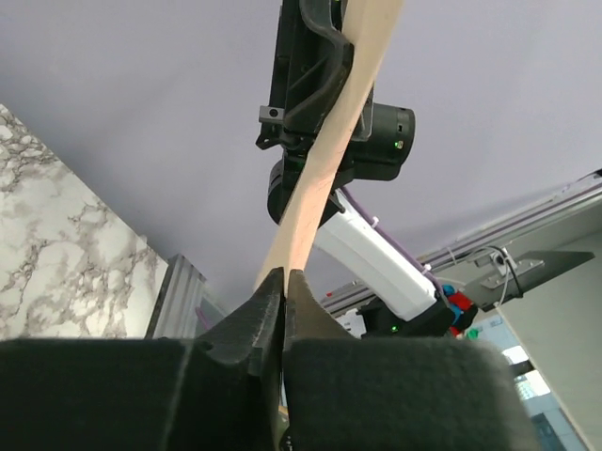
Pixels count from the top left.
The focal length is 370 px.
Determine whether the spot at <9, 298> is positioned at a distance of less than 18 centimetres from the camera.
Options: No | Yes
No
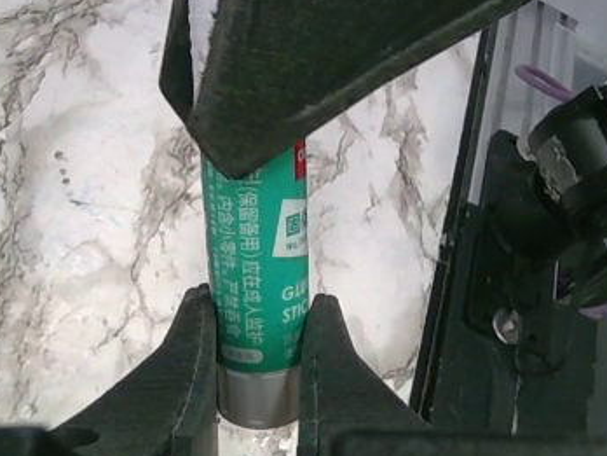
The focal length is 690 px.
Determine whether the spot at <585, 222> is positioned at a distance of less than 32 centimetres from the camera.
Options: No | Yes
No
